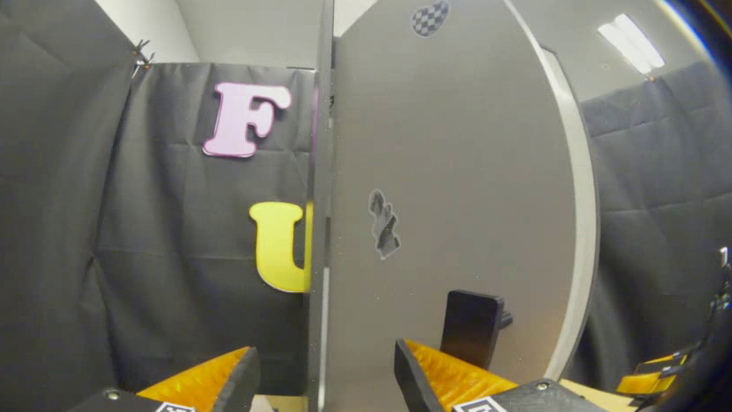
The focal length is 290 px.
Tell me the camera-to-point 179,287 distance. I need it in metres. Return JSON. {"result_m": 0.526}
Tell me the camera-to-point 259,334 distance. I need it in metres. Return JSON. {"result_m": 0.559}
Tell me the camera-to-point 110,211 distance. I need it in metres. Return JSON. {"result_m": 0.492}
